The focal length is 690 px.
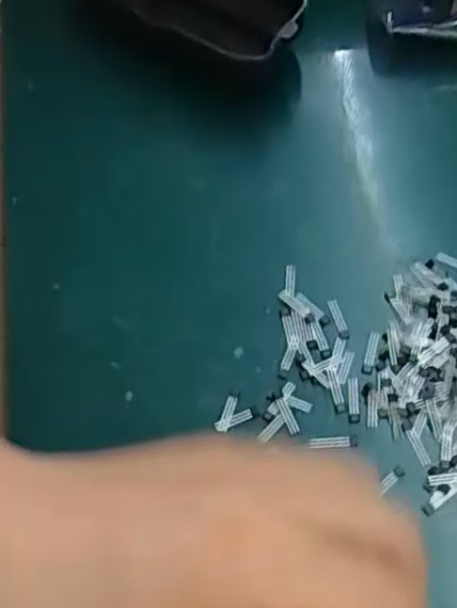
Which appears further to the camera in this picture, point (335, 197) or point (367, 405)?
point (335, 197)

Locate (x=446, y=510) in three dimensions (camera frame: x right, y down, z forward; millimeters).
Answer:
(78, 74, 239)

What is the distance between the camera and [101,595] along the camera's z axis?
169 millimetres

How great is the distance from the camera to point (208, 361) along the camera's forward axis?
0.27 meters

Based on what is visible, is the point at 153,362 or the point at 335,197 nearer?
the point at 153,362

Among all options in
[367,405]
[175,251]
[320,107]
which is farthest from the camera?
[320,107]

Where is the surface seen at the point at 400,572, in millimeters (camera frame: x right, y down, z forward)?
(45, 70, 174)

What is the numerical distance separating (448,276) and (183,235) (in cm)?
11.4

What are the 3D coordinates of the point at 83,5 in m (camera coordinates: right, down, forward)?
(-0.071, -0.149, 0.369)

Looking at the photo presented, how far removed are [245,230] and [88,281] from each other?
0.07 metres

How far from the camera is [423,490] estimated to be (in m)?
0.24

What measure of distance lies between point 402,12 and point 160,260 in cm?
17.4

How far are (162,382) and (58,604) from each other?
0.356ft

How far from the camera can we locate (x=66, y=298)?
29.9 cm

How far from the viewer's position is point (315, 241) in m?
0.29

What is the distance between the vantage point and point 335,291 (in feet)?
0.93

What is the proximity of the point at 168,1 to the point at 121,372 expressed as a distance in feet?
0.68

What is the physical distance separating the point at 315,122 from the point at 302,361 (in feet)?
0.41

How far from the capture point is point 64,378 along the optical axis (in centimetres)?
27.3

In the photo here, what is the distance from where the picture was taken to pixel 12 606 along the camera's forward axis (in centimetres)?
17.1

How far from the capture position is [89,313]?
29.0 cm

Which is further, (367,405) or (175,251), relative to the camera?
(175,251)

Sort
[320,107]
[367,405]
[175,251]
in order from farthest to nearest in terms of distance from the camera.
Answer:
[320,107] → [175,251] → [367,405]
